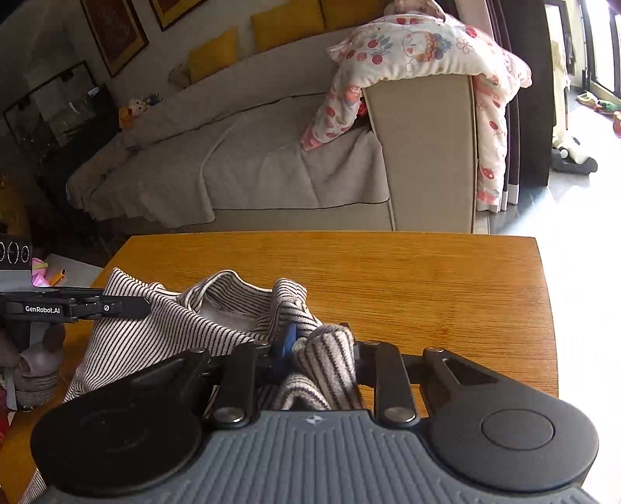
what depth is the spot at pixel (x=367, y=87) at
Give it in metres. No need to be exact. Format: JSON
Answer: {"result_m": 0.51}
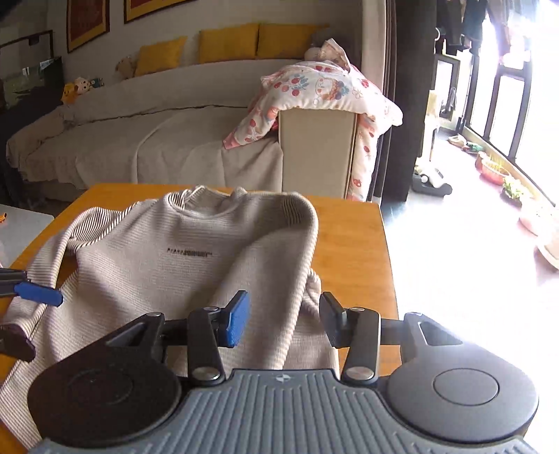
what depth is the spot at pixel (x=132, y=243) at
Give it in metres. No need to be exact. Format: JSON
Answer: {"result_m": 0.29}
